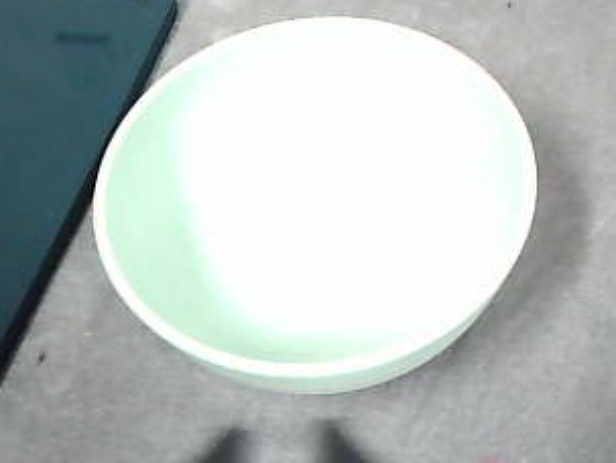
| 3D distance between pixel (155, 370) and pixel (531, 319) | 12.8 cm |
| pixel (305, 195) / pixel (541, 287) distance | 9.3 cm |
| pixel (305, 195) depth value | 35.0 cm |
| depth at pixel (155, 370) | 31.3 cm |
